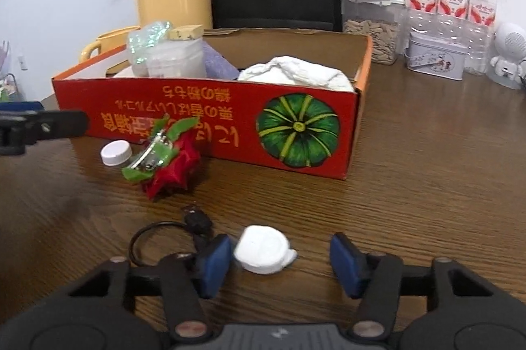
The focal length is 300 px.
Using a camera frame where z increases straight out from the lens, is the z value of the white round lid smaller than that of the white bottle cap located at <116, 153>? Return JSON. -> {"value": "yes"}
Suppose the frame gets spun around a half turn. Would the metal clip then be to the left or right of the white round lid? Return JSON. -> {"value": "right"}
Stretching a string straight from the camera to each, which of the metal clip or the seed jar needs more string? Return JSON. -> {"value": "the seed jar"}
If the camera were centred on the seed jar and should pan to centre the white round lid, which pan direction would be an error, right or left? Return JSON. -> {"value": "right"}
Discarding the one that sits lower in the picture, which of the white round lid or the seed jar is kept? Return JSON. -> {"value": "the seed jar"}
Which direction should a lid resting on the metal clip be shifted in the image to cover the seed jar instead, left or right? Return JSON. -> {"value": "right"}
